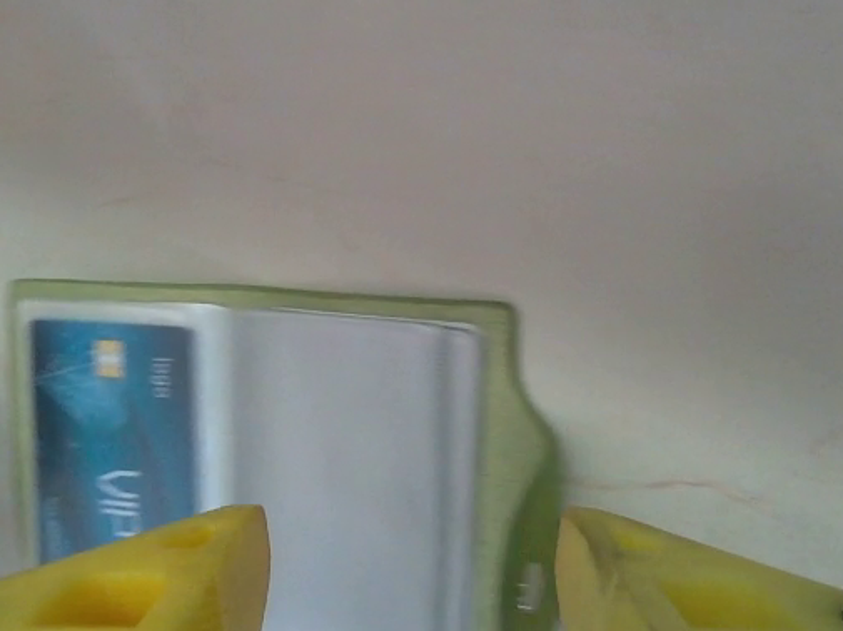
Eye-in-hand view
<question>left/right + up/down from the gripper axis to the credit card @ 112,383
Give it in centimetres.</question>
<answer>You'd move 8.8 centimetres to the left and 3.5 centimetres down.</answer>
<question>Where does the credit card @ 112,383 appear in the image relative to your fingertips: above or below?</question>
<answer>The credit card @ 112,383 appears above the fingertips in the image.</answer>
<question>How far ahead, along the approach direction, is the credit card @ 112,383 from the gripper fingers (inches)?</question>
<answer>Roughly 3.6 inches ahead of the tips.</answer>
